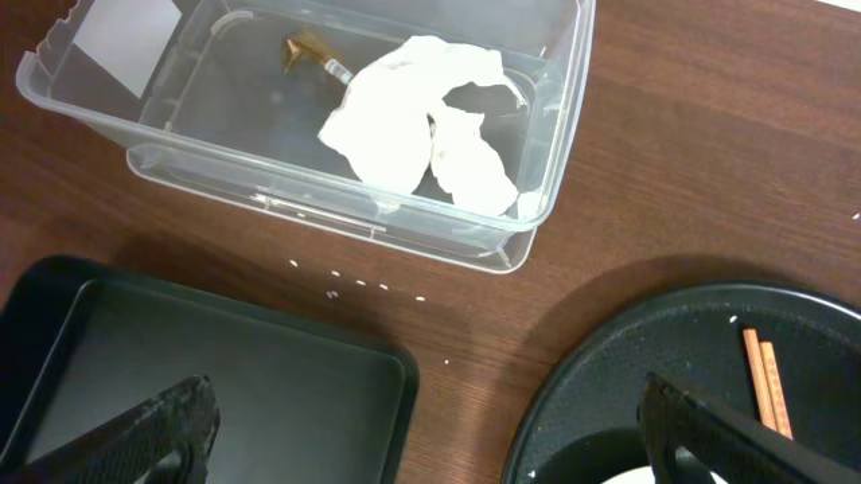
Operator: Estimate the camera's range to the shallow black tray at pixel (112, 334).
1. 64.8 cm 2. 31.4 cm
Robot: 2.
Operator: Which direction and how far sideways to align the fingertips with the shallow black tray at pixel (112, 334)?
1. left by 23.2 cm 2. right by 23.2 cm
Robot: 1.
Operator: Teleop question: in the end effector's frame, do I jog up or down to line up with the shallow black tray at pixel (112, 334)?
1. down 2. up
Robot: 1.
